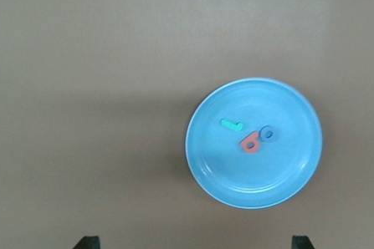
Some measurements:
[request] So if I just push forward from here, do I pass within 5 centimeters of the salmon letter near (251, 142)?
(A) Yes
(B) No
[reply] (B) No
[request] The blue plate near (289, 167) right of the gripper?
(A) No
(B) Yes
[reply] (B) Yes
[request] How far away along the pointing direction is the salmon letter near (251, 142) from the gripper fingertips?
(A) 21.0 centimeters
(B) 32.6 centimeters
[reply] (B) 32.6 centimeters
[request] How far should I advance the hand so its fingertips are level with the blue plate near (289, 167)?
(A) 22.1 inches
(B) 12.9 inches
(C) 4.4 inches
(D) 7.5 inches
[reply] (B) 12.9 inches
